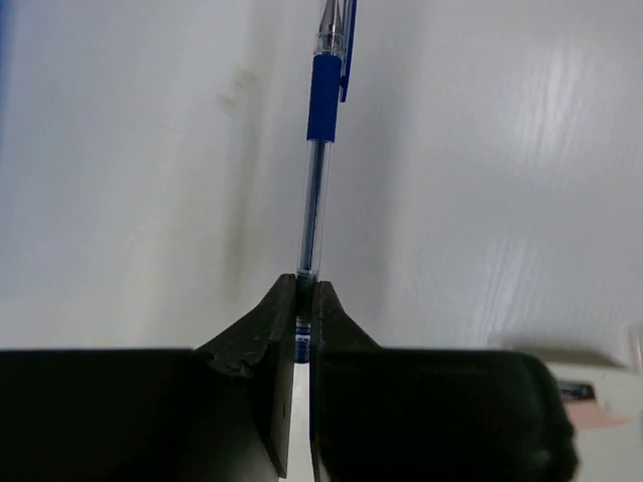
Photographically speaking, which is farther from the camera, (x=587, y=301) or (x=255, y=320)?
(x=587, y=301)

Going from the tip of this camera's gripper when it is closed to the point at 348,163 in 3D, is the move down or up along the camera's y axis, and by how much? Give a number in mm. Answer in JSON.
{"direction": "up", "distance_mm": 60}

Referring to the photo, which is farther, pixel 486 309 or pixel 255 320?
pixel 486 309

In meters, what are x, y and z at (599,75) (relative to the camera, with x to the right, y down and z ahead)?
(0.145, -0.088, 0.204)

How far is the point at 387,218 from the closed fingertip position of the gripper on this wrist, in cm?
8.0

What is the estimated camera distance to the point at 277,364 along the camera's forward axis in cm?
7.3

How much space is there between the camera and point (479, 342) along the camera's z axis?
0.716 ft

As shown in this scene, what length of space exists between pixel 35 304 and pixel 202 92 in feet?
0.488

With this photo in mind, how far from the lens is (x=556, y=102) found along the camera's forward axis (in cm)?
20.6

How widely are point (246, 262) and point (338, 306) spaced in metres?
0.111

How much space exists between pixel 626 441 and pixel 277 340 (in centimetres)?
24.9

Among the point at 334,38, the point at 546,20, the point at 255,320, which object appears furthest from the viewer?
the point at 546,20

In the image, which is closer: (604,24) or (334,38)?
(334,38)

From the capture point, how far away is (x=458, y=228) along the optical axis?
21.2 centimetres

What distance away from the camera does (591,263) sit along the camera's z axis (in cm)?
21.4

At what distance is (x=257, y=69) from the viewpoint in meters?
0.204

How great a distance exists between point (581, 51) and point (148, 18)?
0.739ft

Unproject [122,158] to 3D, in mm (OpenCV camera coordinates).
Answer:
(-106, -46, 208)

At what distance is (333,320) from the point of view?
0.100m

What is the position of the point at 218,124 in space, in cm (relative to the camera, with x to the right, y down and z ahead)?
(-5.4, -6.3, 20.7)

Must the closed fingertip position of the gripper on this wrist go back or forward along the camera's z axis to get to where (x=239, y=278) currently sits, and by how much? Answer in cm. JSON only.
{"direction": "forward", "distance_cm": 6.5}

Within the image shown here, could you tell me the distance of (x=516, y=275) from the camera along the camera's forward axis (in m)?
0.215

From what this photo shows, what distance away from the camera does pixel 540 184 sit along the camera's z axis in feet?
0.688

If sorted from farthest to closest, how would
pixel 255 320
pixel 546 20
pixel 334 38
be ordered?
pixel 546 20, pixel 334 38, pixel 255 320

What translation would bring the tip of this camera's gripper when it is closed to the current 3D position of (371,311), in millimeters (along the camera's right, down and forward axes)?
(33, 20, 67)

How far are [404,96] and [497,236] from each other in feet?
0.294

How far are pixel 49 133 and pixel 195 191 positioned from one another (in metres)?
0.083
